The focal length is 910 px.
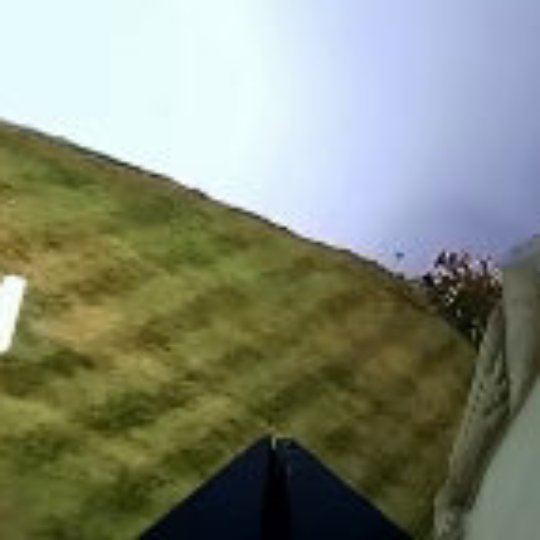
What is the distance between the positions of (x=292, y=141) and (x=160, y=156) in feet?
0.21

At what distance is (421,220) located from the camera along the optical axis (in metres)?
0.47

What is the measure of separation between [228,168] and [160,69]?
0.177 ft

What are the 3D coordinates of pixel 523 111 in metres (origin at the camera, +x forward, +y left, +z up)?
(0.477, -0.131, 0.082)

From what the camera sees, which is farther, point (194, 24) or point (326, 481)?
point (194, 24)

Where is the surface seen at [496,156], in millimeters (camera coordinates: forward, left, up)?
(475, -117, 59)

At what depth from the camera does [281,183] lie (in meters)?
0.44

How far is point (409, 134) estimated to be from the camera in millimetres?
456

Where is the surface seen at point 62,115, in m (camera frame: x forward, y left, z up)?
(0.399, 0.091, 0.068)

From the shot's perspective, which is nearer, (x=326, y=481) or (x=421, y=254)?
(x=326, y=481)

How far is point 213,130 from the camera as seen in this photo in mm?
422

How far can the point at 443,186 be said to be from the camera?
46.7cm

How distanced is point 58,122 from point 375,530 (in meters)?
0.31

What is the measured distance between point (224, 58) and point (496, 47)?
5.68 inches

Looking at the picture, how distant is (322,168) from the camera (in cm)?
44.3

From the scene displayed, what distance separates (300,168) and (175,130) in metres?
0.06

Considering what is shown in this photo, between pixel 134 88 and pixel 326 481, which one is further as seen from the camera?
pixel 134 88

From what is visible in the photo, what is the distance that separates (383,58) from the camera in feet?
1.47

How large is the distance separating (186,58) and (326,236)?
108mm

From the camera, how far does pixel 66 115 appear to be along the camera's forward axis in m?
0.40

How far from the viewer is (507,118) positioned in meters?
0.47
